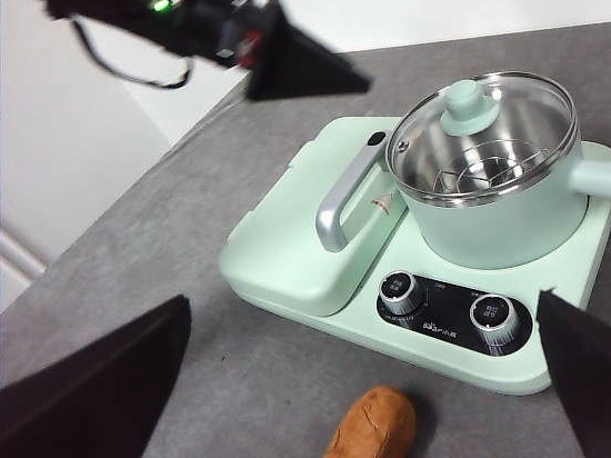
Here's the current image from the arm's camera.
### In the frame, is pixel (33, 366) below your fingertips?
yes

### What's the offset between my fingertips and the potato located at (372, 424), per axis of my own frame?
6mm to the right, 228mm down, 183mm forward

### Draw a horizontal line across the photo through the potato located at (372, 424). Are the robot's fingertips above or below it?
above

